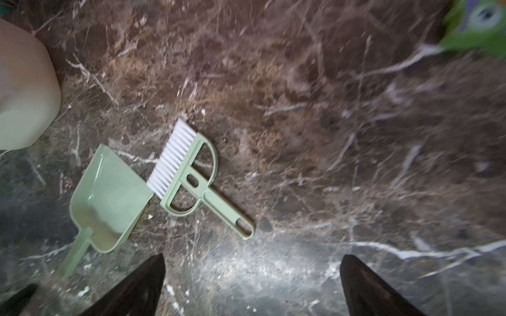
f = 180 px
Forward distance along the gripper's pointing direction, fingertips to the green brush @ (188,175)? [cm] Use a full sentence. In the pointing direction, the distance still to close between the jaws and the green brush @ (188,175) is 14.8cm.
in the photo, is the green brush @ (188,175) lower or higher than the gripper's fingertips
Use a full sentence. The green brush @ (188,175) is higher in the photo.
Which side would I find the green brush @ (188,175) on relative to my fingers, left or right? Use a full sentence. Aligning the TCP with the green brush @ (188,175) requires a shift to the left.
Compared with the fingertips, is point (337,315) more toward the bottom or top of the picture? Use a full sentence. Point (337,315) is closer to the bottom edge than the fingertips.
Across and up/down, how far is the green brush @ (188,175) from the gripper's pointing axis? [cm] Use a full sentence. To center the green brush @ (188,175) on the tool axis, the gripper moves 8.1cm left and 3.4cm down.
